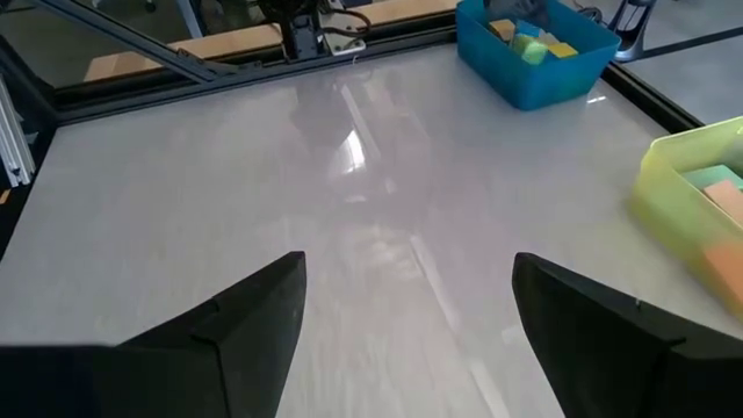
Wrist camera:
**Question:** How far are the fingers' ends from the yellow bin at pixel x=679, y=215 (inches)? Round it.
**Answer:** 12

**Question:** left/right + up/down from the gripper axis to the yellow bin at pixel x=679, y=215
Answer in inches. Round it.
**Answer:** right by 10, down by 2

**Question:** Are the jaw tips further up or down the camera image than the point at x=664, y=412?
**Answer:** up

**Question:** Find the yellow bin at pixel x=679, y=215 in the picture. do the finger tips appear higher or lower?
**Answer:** lower

